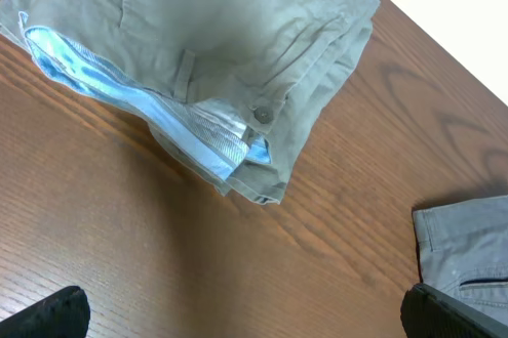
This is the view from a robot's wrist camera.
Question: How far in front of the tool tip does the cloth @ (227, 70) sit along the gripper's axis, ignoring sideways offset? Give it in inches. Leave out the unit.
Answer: 9.4

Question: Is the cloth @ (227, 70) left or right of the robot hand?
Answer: left

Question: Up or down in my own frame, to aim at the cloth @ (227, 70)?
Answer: up

